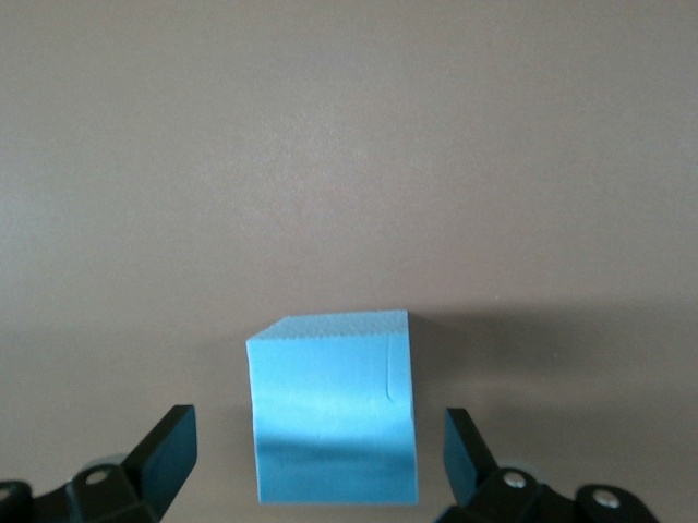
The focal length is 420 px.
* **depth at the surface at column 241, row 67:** 202 millimetres
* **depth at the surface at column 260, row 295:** 205 millimetres
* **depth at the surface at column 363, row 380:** 141 millimetres
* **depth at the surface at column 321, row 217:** 200 millimetres
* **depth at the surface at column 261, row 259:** 204 millimetres
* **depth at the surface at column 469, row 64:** 191 millimetres
